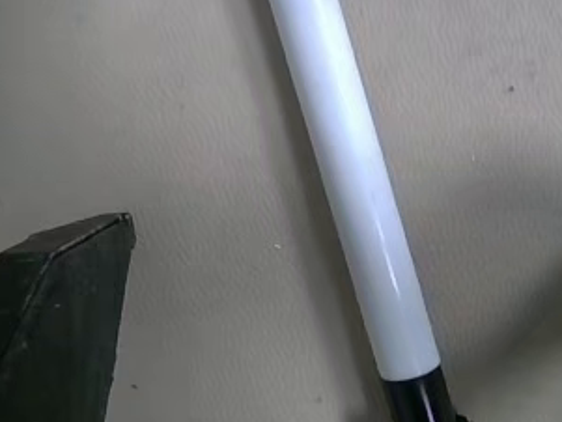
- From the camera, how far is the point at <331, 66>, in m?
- 0.101 m
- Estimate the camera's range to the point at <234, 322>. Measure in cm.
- 11.5 cm
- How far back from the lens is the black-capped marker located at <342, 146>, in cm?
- 10.3 cm
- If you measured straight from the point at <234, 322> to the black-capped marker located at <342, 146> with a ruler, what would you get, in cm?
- 3.3 cm
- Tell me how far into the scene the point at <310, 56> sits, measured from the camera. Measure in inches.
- 4.0 in
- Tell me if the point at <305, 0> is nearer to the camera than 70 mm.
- no
